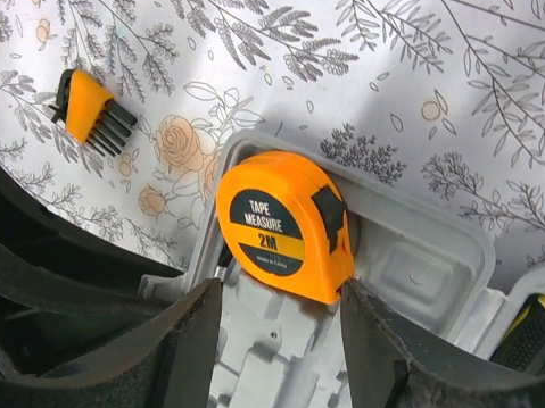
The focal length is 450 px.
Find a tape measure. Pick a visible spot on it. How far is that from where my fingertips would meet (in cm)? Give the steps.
Where the fingertips would meet: pixel (279, 289), depth ≈ 14.9 cm
Tape measure: pixel (281, 210), depth ≈ 17.1 cm
Forward = object depth − fingertip depth = 17.1 − 14.9 = 2.2 cm
Right of the fingertips ≈ 0.1 cm
Down from the fingertips ≈ -2.7 cm
Distance = √(forward² + right² + down²) = √(2.2² + 0.1² + (-2.7)²) = 3.5 cm
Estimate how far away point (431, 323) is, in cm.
18.6
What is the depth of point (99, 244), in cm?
21.2
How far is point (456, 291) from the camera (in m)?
0.178
